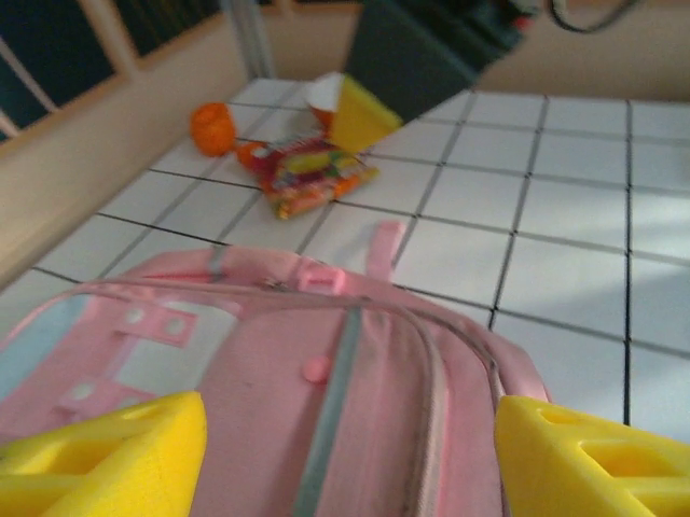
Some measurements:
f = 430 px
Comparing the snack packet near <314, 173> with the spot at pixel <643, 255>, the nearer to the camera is the spot at pixel <643, 255>.
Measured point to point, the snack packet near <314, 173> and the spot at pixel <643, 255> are 33.6 cm apart.
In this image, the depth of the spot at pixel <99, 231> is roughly 52.6 cm.
